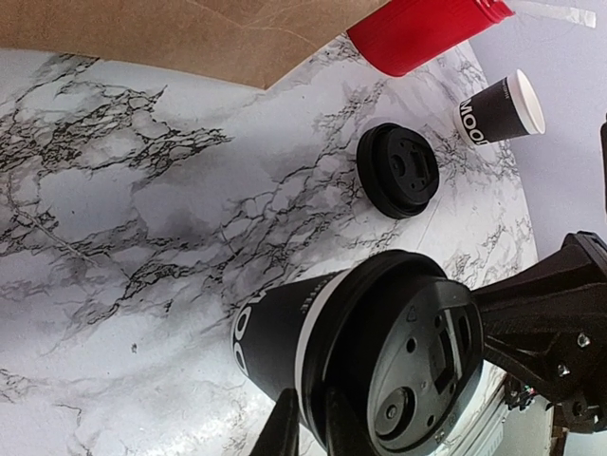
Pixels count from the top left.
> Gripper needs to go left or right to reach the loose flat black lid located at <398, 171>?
Right
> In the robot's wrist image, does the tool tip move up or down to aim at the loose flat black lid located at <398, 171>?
Up
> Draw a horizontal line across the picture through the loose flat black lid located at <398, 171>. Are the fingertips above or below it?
Below
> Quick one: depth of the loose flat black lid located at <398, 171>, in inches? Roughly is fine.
10 inches
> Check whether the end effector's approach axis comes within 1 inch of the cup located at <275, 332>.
Yes
